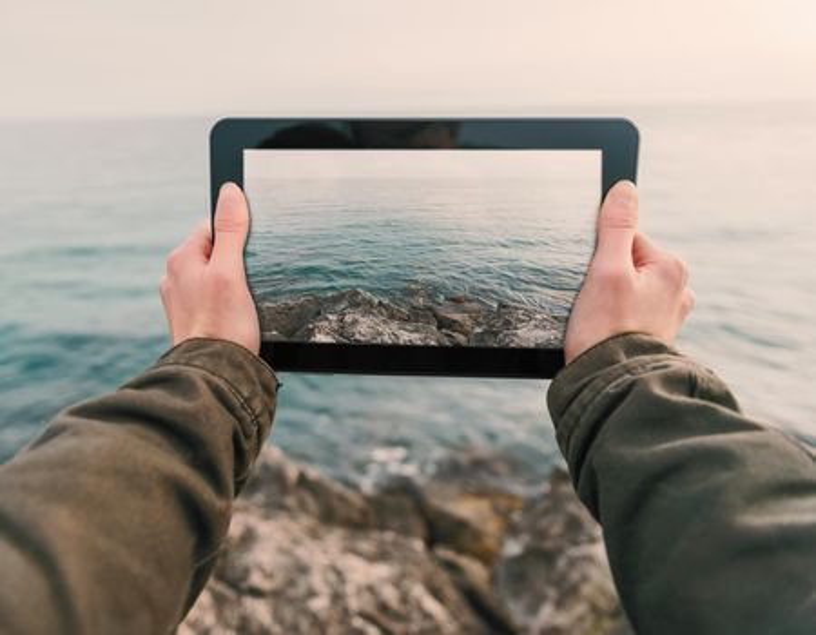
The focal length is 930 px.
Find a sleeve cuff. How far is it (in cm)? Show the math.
Position in the image: (599, 365)
Opposite edges: (548, 398), (651, 336)
Apparent size = √((651 − 548)² + (398 − 336)²) = 120 px
Physical size ≈ 4.9 cm
Distance = focal length × physical size ÷ apparent size = 930 × 4.9 ÷ 120 = 38.0 cm
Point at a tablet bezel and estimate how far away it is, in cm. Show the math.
Position in the image: (479, 136)
Opposite edges: (211, 213), (635, 176)
Apparent size = √((635 − 211)² + (213 − 176)²) = 426 px
Physical size ≈ 20.6 cm
Distance = focal length × physical size ÷ apparent size = 930 × 20.6 ÷ 426 = 45.0 cm
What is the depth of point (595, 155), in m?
0.439
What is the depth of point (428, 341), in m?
0.456
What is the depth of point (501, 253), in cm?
46.8
